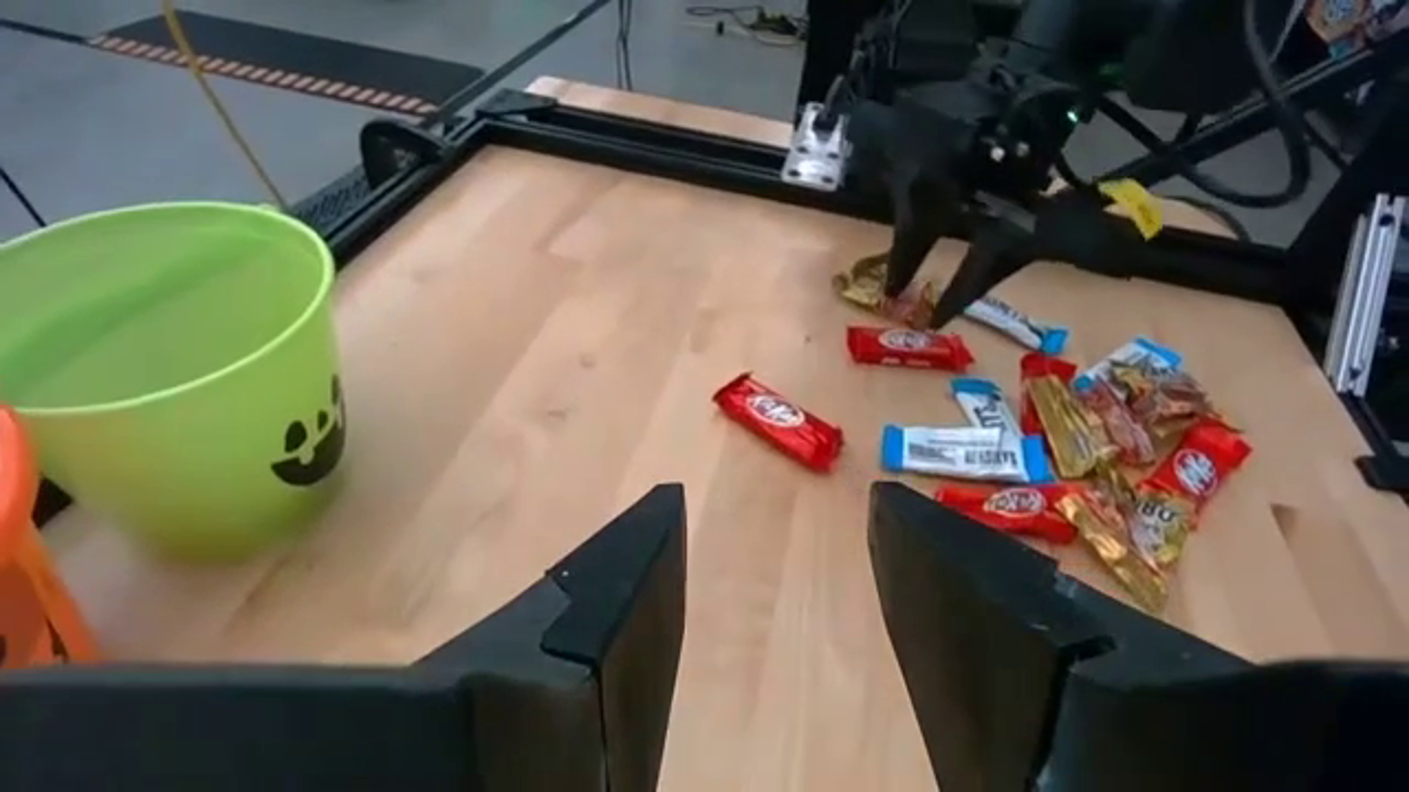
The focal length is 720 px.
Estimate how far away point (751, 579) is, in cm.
35.6
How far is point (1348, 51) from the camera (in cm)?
48.8
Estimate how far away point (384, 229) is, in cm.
55.0
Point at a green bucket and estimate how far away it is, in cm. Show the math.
Location: (164, 361)
Edges: (163, 203), (181, 559)
Apparent size = √((181 - 163)² + (559 - 203)²) = 356 px
Physical size ≈ 16.9 cm
Distance = focal length · physical size / apparent size = 720 · 16.9 / 356 = 34.2 cm
